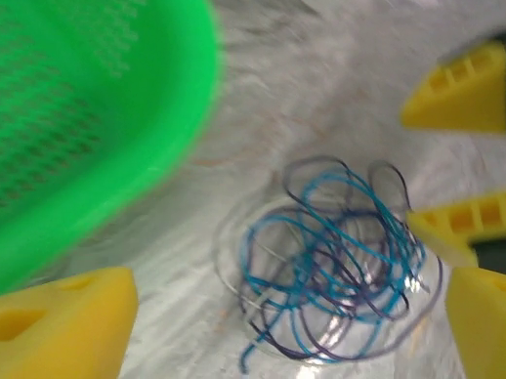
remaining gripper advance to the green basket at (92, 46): 0.137 m
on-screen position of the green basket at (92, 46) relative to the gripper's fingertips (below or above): above
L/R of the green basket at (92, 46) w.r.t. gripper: left
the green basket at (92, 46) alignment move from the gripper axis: left: 0.106 m, up: 0.031 m
